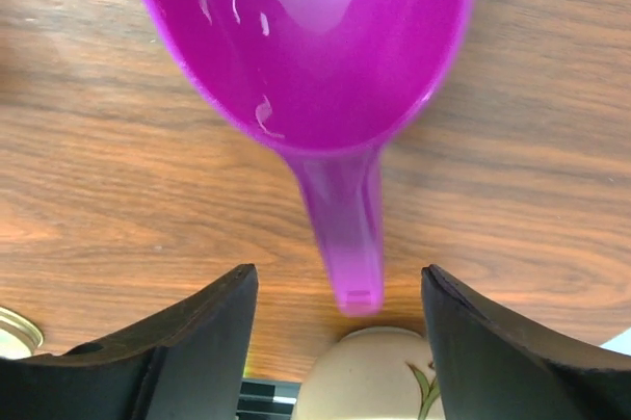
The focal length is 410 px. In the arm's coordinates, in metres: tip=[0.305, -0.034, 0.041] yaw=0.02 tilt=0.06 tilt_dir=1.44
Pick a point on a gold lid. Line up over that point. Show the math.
Gold lid: pixel (22, 337)
Going straight down, the gripper lands at: (337, 217)
Gap right in the image ≈ -0.198 m
Gap up in the image ≈ -0.112 m
Image right, in the arm's axes = (cos(yaw), sin(yaw)) = (cos(0.02), sin(0.02)) = (1.000, 0.020)
Image up, in the arm's axes = (-sin(yaw), cos(yaw)) = (-0.020, 1.000)
Move = gap right × image right + gap up × image up = -0.198 × (1.000, 0.020) + (-0.112) × (-0.020, 1.000) = (-0.196, -0.116) m
Goal = tip + move = (0.305, -0.034) + (-0.196, -0.116) = (0.109, -0.150) m
Length of the move = √((-0.196)² + (-0.116)²) = 0.228 m
Lined up already (within 0.02 m)? 0.228 ≥ 0.02, so no
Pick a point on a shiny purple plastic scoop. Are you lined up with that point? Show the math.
Shiny purple plastic scoop: pixel (319, 60)
Going straight down, the gripper lands at: (337, 217)
Gap right in the image ≈ -0.004 m
Gap up in the image ≈ 0.068 m
Image right, in the arm's axes = (cos(yaw), sin(yaw)) = (cos(0.02), sin(0.02)) = (1.000, 0.020)
Image up, in the arm's axes = (-sin(yaw), cos(yaw)) = (-0.020, 1.000)
Move = gap right × image right + gap up × image up = -0.004 × (1.000, 0.020) + 0.068 × (-0.020, 1.000) = (-0.005, 0.068) m
Goal = tip + move = (0.305, -0.034) + (-0.005, 0.068) = (0.300, 0.034) m
Length of the move = √((-0.005)² + 0.068²) = 0.068 m
Lined up (within 0.02 m)? 0.068 ≥ 0.02, so no
